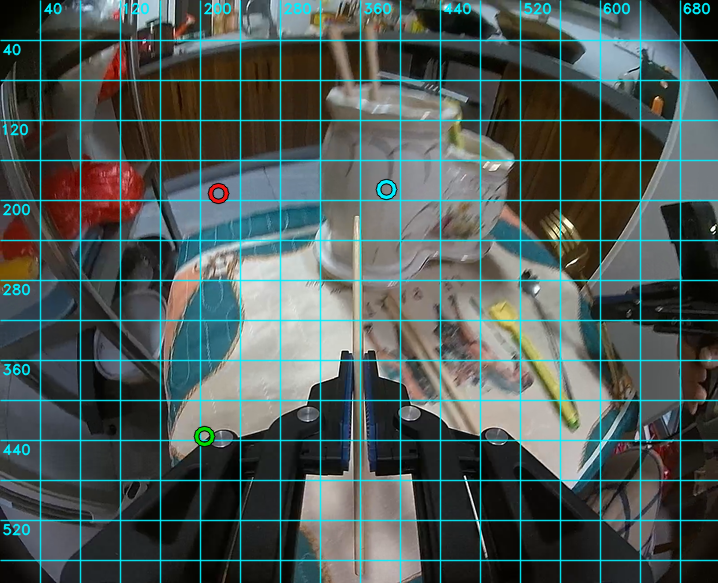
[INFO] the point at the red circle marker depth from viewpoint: 1.268 m
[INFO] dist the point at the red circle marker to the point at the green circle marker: 1.431 m
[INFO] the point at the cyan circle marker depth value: 0.156 m
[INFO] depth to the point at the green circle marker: 0.145 m
